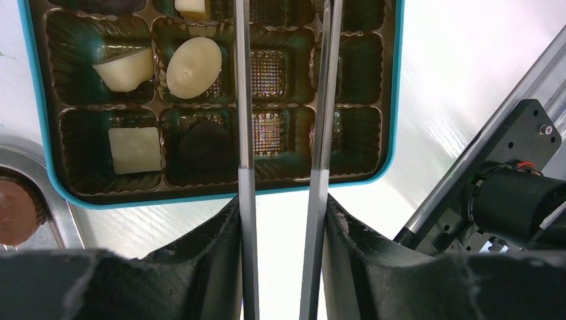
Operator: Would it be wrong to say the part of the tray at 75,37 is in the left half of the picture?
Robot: no
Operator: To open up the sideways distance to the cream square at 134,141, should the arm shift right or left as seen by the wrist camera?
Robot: right
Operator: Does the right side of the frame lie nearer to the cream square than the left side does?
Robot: no
